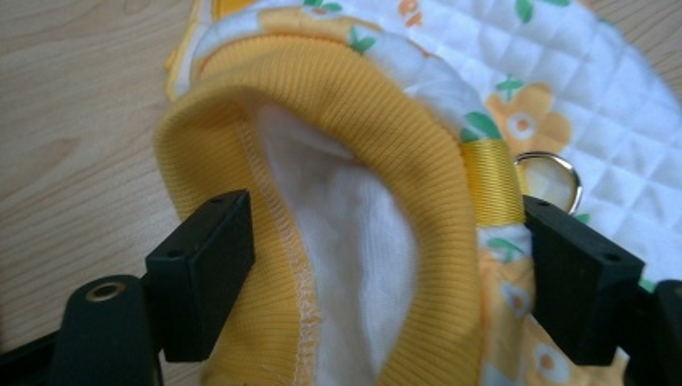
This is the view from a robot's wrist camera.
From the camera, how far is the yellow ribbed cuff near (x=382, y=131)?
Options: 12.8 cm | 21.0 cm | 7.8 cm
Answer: 7.8 cm
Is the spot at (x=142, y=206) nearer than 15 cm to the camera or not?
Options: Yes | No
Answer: Yes
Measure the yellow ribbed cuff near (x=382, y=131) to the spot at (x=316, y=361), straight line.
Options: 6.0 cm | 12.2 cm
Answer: 6.0 cm
